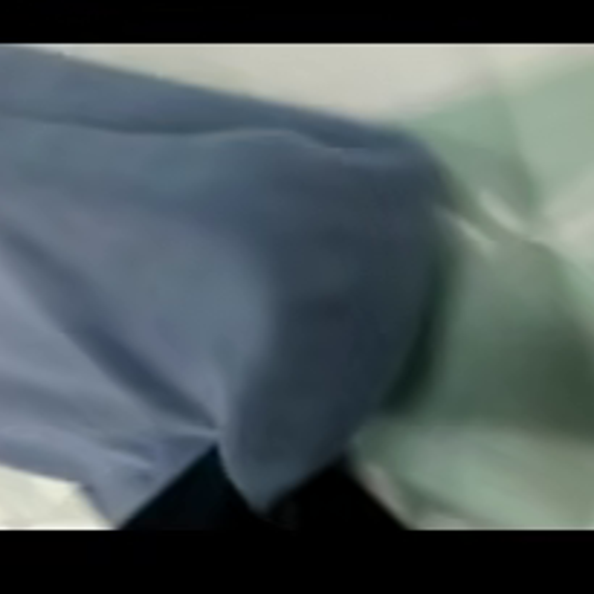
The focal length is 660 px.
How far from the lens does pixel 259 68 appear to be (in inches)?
5.17

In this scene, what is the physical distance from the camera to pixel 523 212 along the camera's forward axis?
0.111m

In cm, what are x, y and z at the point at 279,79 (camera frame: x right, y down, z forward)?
(-0.3, -4.2, 12.9)

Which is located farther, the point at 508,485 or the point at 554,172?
the point at 508,485

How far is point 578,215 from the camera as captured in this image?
10.5 centimetres

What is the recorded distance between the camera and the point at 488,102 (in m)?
0.105

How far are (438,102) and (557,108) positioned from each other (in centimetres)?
1.9

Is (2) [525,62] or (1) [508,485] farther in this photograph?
(1) [508,485]

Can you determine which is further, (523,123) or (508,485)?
(508,485)

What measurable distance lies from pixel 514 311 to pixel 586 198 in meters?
0.026

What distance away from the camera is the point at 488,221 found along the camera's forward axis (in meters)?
0.117

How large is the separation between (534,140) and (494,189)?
1.1cm

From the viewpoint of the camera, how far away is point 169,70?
0.148m

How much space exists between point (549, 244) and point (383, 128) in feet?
0.113

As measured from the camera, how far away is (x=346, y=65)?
0.388ft

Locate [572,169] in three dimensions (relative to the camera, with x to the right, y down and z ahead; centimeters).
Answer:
(4.0, -1.9, 10.2)

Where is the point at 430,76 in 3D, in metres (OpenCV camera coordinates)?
(0.021, -0.035, 0.109)

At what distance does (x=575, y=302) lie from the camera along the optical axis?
11.3cm

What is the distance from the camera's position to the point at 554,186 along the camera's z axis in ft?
0.344
